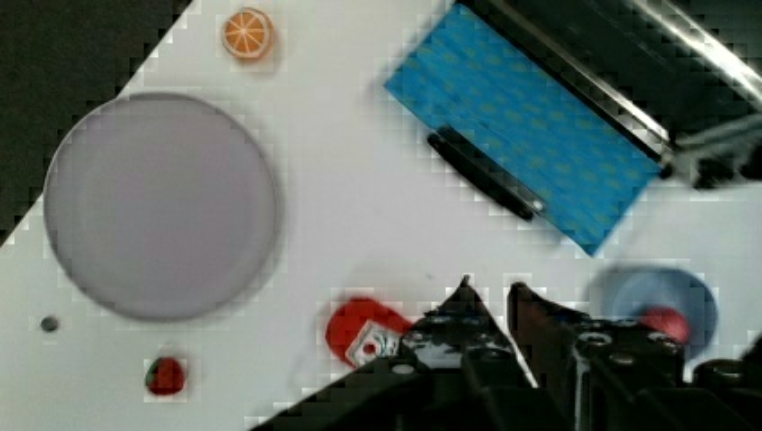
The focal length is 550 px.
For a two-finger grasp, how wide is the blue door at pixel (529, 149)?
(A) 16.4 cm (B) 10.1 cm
(B) 10.1 cm
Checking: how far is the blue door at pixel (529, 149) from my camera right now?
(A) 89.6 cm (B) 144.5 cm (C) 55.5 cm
(C) 55.5 cm
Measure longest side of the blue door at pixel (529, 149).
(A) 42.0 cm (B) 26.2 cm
(B) 26.2 cm
